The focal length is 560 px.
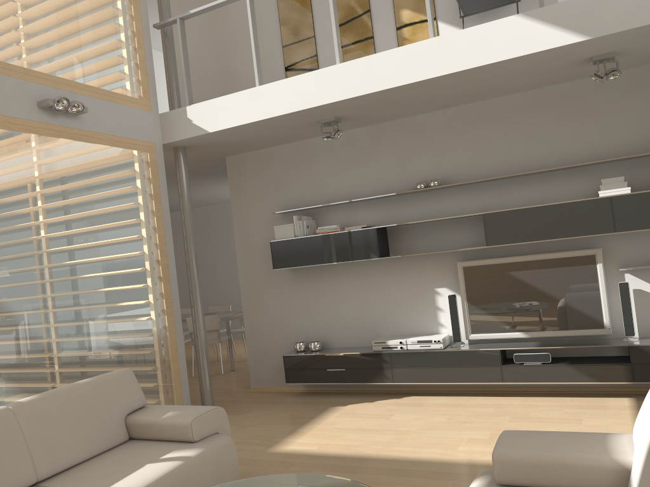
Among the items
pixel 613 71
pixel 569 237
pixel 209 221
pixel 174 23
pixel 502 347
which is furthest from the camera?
pixel 209 221

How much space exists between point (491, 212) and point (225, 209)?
23.3 ft

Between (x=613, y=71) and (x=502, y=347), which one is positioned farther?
(x=502, y=347)

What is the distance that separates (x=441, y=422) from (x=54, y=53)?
168 inches

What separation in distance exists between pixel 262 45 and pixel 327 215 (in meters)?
2.05

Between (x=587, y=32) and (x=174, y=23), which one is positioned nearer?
(x=587, y=32)

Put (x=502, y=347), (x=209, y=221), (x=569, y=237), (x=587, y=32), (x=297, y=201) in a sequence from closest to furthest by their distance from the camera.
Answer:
1. (x=587, y=32)
2. (x=569, y=237)
3. (x=502, y=347)
4. (x=297, y=201)
5. (x=209, y=221)

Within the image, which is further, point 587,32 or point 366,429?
point 366,429

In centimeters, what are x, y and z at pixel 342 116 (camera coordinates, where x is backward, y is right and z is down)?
(-519, 16, -117)

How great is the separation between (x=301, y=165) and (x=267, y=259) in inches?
43.7

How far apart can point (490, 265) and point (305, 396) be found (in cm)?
234

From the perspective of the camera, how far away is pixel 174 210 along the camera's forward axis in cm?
1151

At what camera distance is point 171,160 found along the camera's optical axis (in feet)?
20.7

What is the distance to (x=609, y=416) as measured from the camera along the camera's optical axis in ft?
13.9

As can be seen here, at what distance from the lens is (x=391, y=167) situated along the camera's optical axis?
5621 millimetres

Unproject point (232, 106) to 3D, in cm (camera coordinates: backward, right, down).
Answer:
(-511, -84, -125)

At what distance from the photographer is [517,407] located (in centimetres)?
470

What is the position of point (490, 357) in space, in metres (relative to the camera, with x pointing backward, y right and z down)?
(-4.96, 1.46, 1.00)

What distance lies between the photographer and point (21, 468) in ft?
9.44

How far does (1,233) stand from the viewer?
3.91 metres

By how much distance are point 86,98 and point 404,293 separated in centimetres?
339

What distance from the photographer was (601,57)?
4195mm

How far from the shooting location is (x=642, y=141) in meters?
4.66
